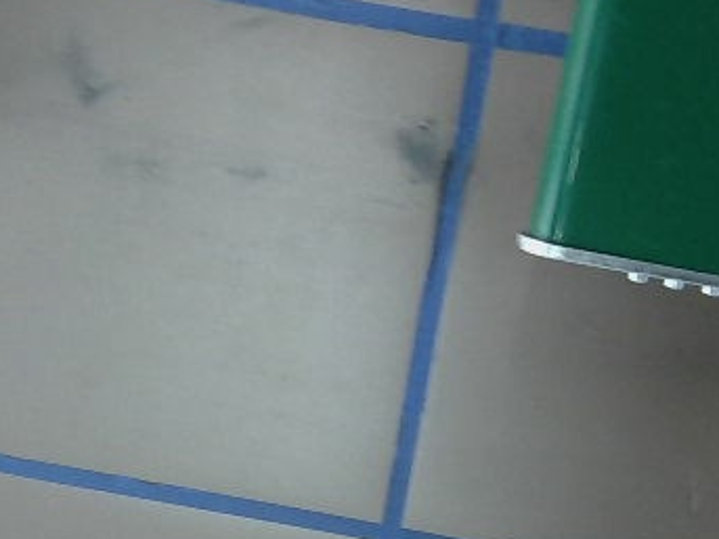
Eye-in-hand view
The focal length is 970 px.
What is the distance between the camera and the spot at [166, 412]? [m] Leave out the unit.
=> 0.463
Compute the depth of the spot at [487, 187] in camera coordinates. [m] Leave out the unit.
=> 0.427
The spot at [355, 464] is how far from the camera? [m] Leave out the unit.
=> 0.461
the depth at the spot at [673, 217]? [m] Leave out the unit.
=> 0.350
